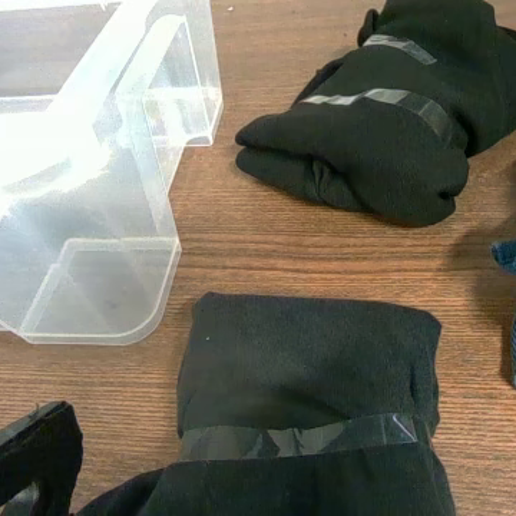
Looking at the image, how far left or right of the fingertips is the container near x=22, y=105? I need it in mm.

left: 255

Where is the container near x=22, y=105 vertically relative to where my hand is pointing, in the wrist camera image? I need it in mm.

up: 22

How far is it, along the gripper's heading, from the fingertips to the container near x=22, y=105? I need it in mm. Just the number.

364

